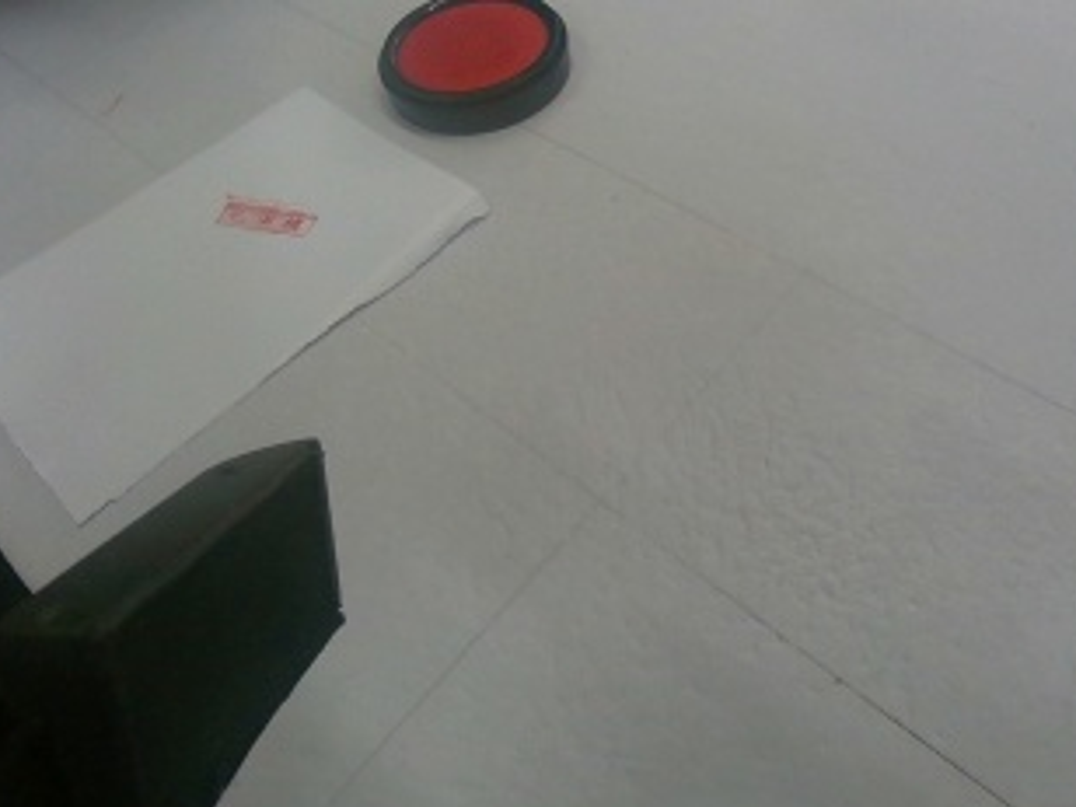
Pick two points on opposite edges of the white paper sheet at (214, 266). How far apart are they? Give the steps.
Real span: about 14.6 cm
Endpoints: (3, 425), (383, 140)
Span in the image = sqrt((383 - 3)^2 + (425 - 140)^2) = 475 px
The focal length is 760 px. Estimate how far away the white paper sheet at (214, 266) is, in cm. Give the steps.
Depth = focal length * real span / span in the image = 760 * 14.6 / 475 = 23.4 cm
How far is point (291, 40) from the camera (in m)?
0.305
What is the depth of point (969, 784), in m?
0.153
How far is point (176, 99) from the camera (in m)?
0.291
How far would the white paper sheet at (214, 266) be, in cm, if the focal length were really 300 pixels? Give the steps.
Depth = focal length * real span / span in the image = 300 * 14.6 / 475 = 9.2 cm
